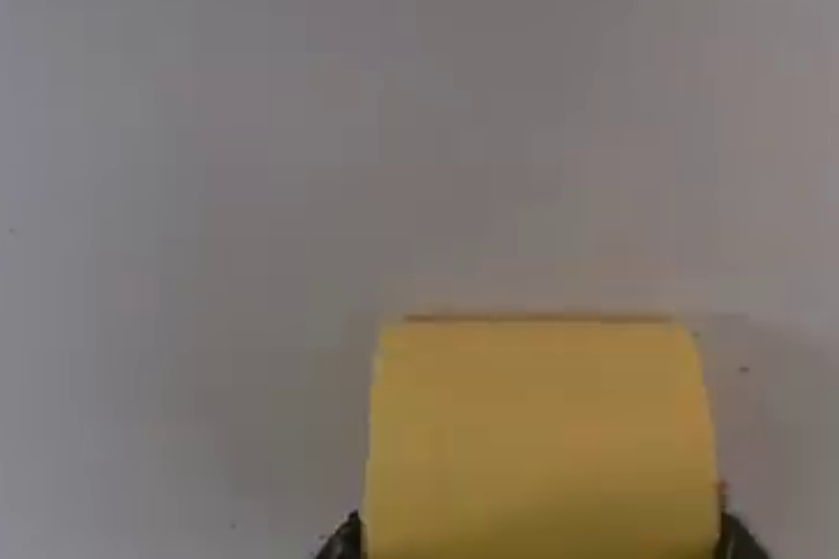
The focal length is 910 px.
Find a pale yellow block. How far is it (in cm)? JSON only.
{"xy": [544, 509], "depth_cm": 8.1}
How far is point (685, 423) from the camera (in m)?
0.09
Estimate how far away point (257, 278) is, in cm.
9.5
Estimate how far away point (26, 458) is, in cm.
10.3
